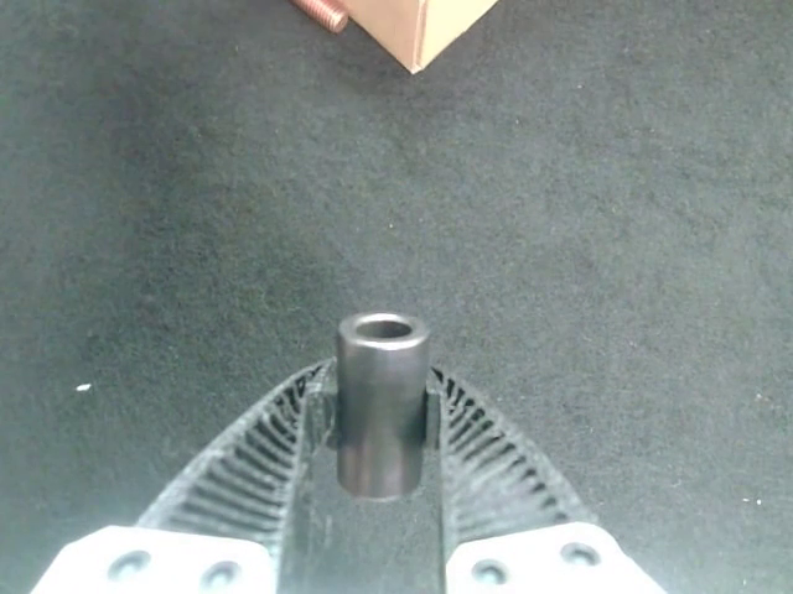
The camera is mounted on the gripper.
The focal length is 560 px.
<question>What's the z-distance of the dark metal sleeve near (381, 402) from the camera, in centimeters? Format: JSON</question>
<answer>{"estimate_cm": 11.5}</answer>
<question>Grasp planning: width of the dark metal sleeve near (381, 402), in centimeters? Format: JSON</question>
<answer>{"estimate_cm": 1.8}</answer>
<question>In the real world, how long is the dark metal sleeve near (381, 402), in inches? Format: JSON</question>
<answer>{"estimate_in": 1.6}</answer>
